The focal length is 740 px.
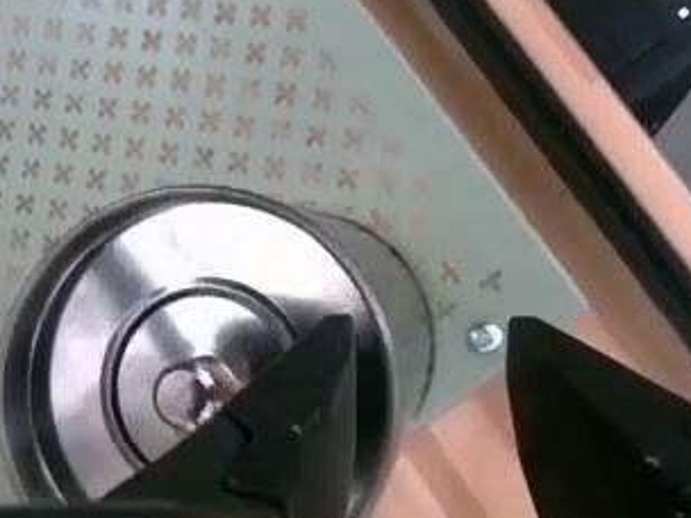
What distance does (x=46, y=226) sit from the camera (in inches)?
9.25

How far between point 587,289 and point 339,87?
0.19 m

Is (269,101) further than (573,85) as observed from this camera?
No

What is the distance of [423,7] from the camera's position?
0.37 metres

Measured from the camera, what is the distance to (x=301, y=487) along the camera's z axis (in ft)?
0.21

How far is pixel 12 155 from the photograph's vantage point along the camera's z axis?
23.7 cm

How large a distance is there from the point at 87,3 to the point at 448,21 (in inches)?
7.30

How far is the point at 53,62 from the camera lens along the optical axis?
234 millimetres

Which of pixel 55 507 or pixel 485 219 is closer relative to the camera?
pixel 55 507

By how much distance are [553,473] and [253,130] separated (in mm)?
158

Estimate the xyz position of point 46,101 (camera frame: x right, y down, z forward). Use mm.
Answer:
(-95, -51, 235)

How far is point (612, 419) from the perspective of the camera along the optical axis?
0.237 feet

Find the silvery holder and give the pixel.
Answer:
(189, 378)

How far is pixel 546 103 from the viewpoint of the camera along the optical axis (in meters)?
0.34

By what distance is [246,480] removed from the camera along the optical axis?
0.203 feet

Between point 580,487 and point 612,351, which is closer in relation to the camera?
point 580,487

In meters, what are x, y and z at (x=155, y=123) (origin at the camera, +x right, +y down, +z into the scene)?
(-0.059, -0.042, 0.228)

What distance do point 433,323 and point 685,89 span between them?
59.2cm
